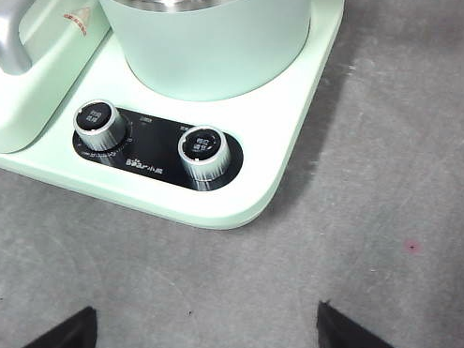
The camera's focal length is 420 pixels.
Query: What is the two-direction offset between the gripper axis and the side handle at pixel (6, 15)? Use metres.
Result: Aligning the claw with the side handle at pixel (6, 15) in the end effector's frame takes 0.140 m left and 0.097 m up.
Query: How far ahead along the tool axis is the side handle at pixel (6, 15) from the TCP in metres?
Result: The side handle at pixel (6, 15) is 0.223 m ahead.
